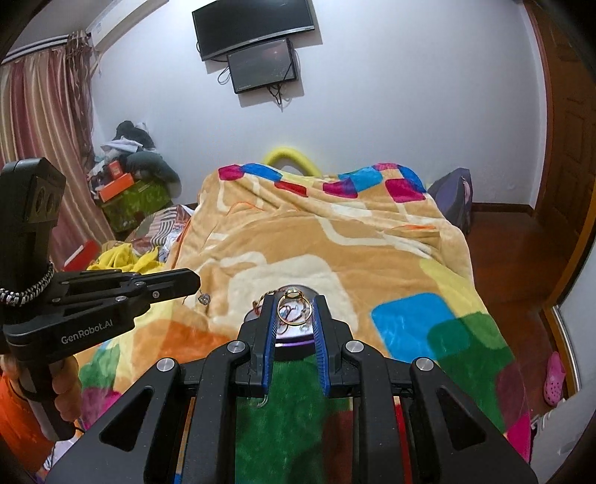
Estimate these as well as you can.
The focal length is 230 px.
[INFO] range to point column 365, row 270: 330 millimeters
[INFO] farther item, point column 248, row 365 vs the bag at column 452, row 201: The bag at column 452, row 201
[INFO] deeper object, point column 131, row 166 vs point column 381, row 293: Point column 131, row 166
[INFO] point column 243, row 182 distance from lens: 702 millimeters
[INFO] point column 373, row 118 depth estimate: 1175 millimeters
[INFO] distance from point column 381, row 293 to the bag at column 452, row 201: 1182 millimeters
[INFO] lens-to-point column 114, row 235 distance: 1540 millimeters
